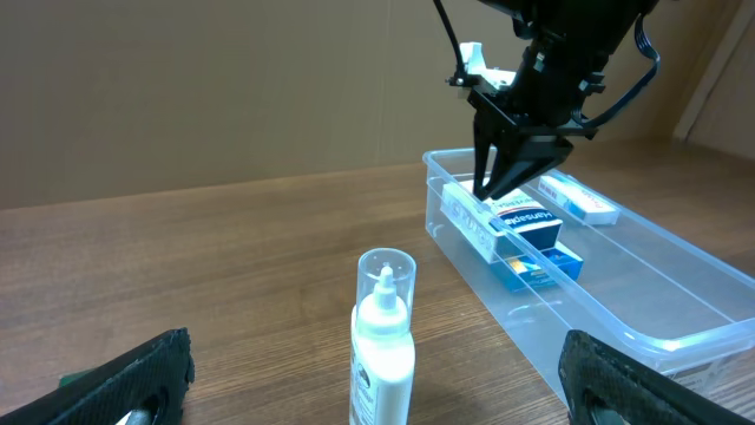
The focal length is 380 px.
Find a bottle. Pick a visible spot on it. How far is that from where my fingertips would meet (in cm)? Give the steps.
Where the fingertips would meet: at (375, 349), depth ≈ 9.5 cm
Bottle: at (381, 313), depth ≈ 18.6 cm
Forward = object depth - fingertip depth = 18.6 - 9.5 = 9.1 cm
Right of the fingertips ≈ 0.2 cm
Down from the fingertips ≈ 1.5 cm
Distance = √(forward² + right² + down²) = √(9.1² + 0.2² + 1.5²) = 9.2 cm
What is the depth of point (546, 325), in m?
0.29
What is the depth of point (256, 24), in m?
0.50
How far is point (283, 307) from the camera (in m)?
0.36
